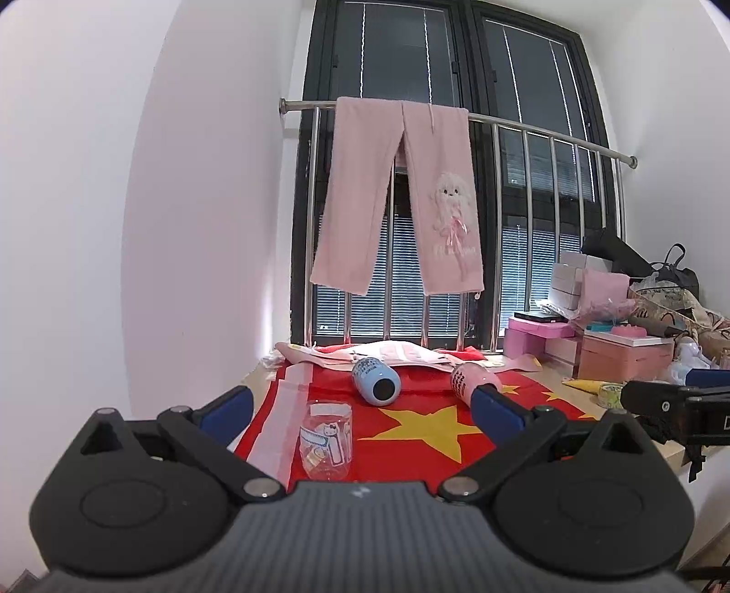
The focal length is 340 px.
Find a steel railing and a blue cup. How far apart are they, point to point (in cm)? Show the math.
Steel railing: at (495, 121), depth ≈ 106.7 cm
Blue cup: at (377, 381), depth ≈ 63.6 cm
Difference across the image ≈ 94.7 cm
Depth difference = 106.7 - 63.6 = 43.1 cm
Distance = √(difference across the image² + depth difference²) = √(94.7² + 43.1²) = 104.0 cm
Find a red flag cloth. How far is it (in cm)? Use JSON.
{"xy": [420, 438], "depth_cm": 50.0}
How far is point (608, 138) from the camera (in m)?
1.222
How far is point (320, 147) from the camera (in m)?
1.080
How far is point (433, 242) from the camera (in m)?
1.019
